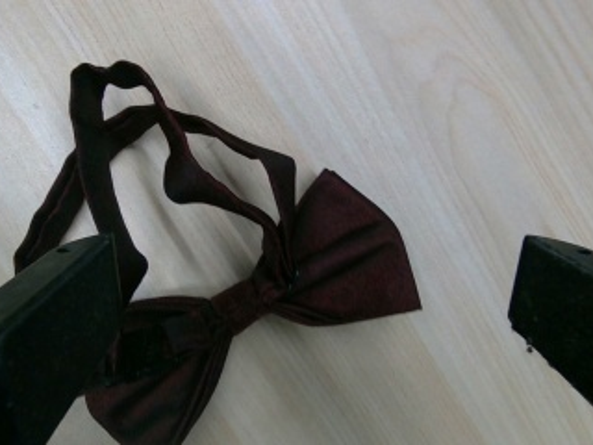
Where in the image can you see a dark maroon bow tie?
[323, 258]

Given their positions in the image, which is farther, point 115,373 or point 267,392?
point 267,392

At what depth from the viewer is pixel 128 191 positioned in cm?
14.6

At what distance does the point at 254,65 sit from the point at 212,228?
0.064 metres

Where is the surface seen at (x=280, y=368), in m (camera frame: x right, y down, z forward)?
(-0.006, 0.056, 0.156)

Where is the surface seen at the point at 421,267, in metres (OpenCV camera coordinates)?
(0.050, 0.018, 0.164)

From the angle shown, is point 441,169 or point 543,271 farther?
point 441,169

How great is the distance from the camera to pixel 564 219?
173 mm

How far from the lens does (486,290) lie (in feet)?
0.552

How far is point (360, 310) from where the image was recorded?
14.3 centimetres

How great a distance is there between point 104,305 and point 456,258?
0.135m

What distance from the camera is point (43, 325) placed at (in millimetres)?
61

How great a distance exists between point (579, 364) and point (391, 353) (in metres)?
0.092

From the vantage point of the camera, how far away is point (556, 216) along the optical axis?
0.566 feet

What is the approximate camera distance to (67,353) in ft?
0.224

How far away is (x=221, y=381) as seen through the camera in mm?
152

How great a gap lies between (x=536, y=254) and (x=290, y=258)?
0.077m
